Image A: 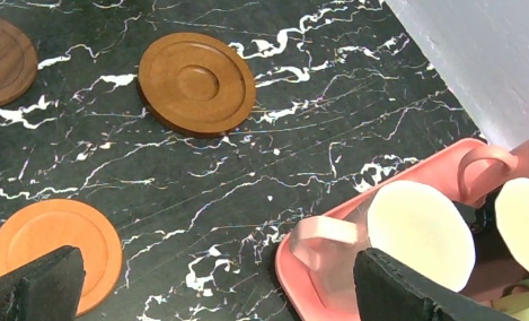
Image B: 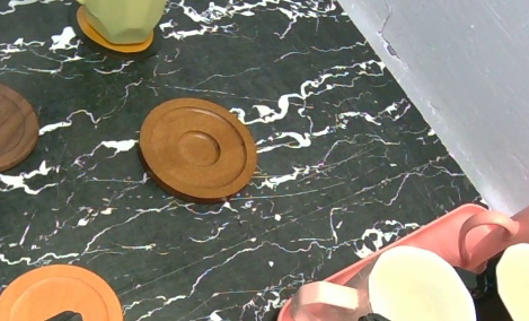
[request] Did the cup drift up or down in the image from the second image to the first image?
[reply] up
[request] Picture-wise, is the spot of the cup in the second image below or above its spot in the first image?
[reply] below
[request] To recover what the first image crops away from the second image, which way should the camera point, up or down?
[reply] up
